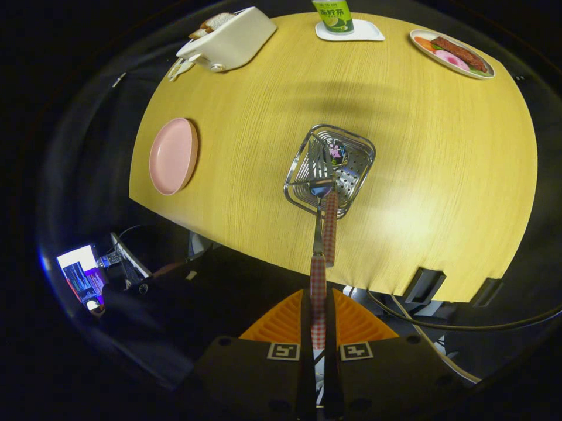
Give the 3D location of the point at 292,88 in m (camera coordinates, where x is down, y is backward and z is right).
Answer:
(-0.259, -0.288, 0.006)

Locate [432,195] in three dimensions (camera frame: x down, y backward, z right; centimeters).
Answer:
(-3.0, -21.9, 22.0)

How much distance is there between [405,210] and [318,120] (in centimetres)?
21.5

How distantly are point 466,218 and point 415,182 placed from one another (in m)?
0.116

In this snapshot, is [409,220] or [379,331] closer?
[379,331]

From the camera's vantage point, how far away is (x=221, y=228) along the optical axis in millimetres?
403

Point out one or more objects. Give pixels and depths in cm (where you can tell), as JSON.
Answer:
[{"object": "empty round pink plate", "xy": [172, 155], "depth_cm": 43.5}, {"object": "square silver wire cutlery holder", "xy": [350, 169]}, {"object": "round yellow wooden table", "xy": [439, 176], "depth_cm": 20.9}, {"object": "steel fork", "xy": [317, 256]}]

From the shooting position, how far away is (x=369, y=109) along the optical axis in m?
0.239

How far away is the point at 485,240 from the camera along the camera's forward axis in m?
0.178

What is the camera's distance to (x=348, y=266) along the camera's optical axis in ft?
0.968

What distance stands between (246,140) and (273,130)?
0.060 metres

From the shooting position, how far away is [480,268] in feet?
0.601

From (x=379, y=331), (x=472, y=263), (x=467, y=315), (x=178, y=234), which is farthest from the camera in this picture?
(x=178, y=234)

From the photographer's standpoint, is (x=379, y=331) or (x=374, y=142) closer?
(x=379, y=331)

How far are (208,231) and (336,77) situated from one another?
44.9 cm

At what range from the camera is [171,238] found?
1.521 metres

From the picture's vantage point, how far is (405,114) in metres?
0.214

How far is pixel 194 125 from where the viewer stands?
40.1 cm
